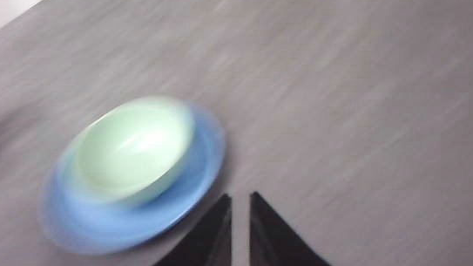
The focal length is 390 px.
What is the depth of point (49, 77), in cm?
66.9
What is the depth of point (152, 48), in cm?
68.6
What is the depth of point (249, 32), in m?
0.677
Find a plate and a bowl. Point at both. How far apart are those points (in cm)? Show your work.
Plate: at (198, 179), depth ≈ 45.9 cm
Bowl: at (134, 147), depth ≈ 49.4 cm
Gap in the image plane ≈ 9.0 cm
Depth gap = 49.4 - 45.9 = 3.5 cm
Straight-line distance = sqrt(gap in the image plane^2 + depth gap^2) = sqrt(9.0^2 + 3.5^2) = 9.7 cm
